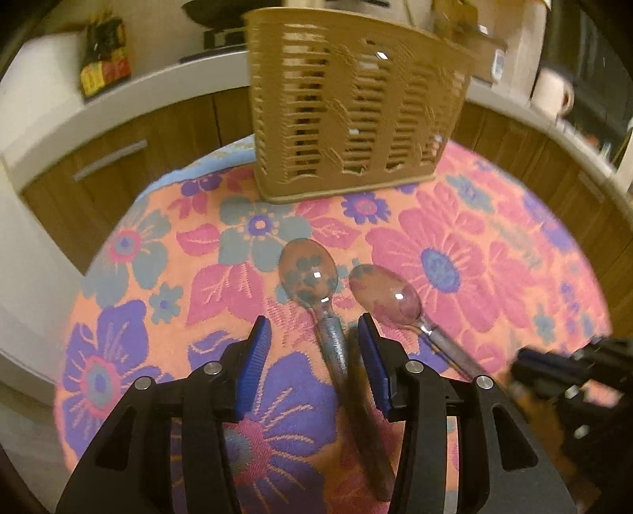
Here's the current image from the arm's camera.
(1) please estimate depth for the flowered cloth @ (495, 252)
I need it in m. Number only.
Solution: 0.174
(2) I need the actual distance from the spot at (168, 327) to the flowered cloth @ (495, 252), not the on-screen one. I need it in m. Number only.
Solution: 0.257
(3) So how far away from us is the spot at (168, 327) in this picture, in m? Number only.
Solution: 0.122
(4) How much farther from the camera is the spot at (427, 317) than the spot at (335, 379), in m? Number only.
Solution: 0.023
(5) Between the spot at (403, 199) and the spot at (427, 317), how far is it, in m? Number only.
Solution: 0.113
